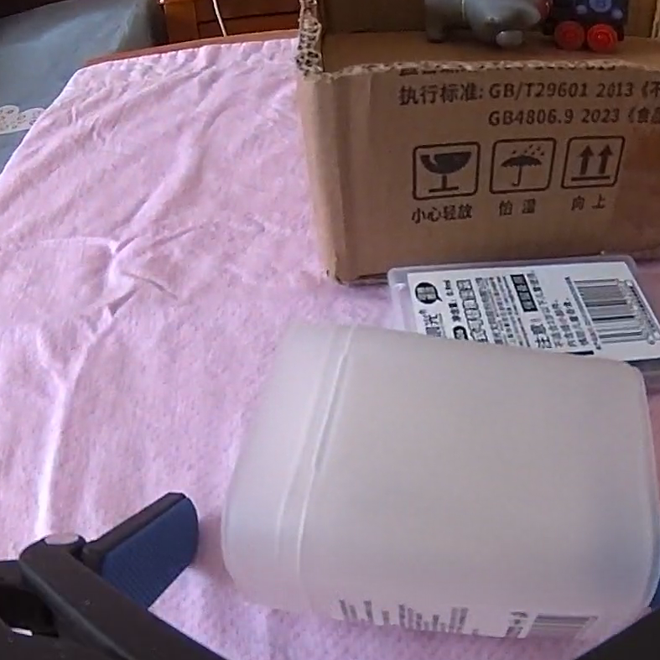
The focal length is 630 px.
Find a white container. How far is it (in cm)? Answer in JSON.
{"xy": [416, 483], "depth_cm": 11.2}
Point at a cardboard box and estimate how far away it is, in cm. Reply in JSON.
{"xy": [467, 150], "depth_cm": 17.8}
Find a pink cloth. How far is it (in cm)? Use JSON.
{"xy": [80, 366], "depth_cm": 18.8}
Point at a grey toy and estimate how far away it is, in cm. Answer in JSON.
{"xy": [500, 10], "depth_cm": 31.3}
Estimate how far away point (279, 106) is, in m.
0.311
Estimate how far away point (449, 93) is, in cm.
16.3
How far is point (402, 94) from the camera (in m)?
0.162
